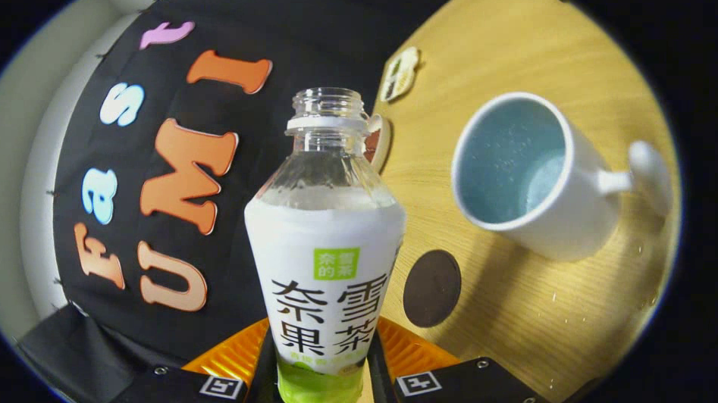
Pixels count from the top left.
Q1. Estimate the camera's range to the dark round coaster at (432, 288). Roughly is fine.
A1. About 30 centimetres

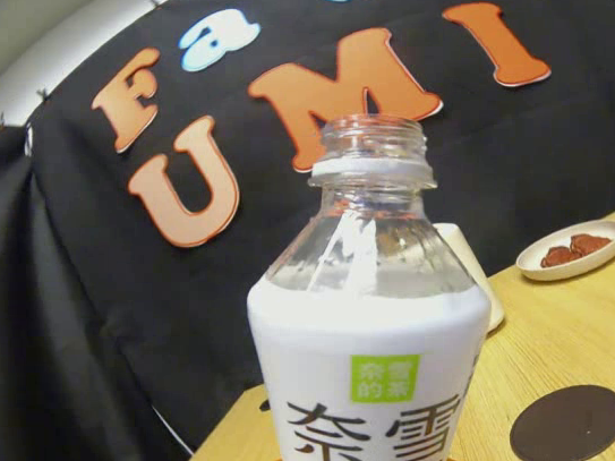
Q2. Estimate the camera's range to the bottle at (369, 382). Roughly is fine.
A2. About 7 centimetres

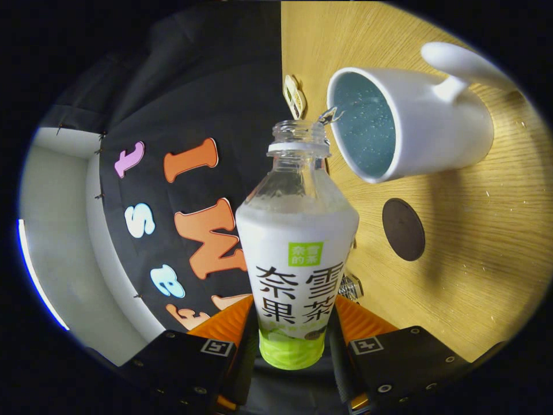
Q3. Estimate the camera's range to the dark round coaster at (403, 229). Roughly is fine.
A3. About 27 centimetres

